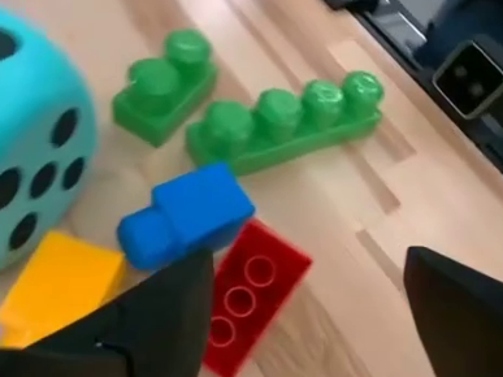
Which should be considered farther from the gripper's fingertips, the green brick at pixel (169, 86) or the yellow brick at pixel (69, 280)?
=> green brick
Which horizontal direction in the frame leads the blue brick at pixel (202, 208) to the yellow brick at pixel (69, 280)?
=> left
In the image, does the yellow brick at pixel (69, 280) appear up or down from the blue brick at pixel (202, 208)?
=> down
